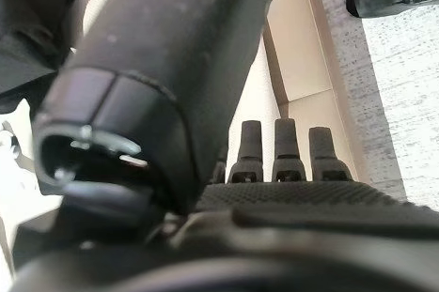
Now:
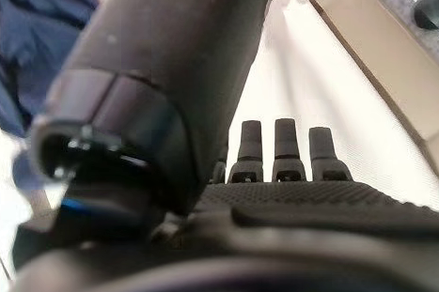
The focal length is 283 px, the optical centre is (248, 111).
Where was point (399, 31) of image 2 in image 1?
[306, 2]
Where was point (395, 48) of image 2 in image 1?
[297, 15]
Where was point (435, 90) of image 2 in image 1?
[312, 63]
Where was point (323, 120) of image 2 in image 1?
hidden
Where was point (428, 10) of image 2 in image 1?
out of view
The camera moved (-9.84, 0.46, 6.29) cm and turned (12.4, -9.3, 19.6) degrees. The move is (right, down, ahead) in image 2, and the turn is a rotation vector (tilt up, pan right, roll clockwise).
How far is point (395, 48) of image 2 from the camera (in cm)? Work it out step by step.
In image 1: (297, 15)
Lens distortion: small
Corrected for the turn = (297, 15) rotated by (-12.4, 9.3, -19.6) degrees = (317, 58)
Parallax in x = 317 − 395 = -78 px
Pixels from centre = 317 − 248 = 69 px
Depth = (focal length × move right − pixels from centre × move ahead) ÷ parallax = (283 × (-9.84) − 69 × 6.29) ÷ (-78) = (-2784.72 − 434.01) ÷ (-78) = -3218.73 ÷ (-78) = 41.3 cm
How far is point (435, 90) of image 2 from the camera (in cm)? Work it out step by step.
In image 1: (312, 63)
Lens distortion: small
Corrected for the turn = (312, 63) rotated by (-12.4, 9.3, -19.6) degrees = (350, 96)
Parallax in x = 350 − 435 = -85 px
Pixels from centre = 350 − 248 = 102 px
Depth = (focal length × move right − pixels from centre × move ahead) ÷ parallax = (283 × (-9.84) − 102 × 6.29) ÷ (-85) = (-2784.72 − 641.58) ÷ (-85) = -3426.3 ÷ (-85) = 40.3 cm
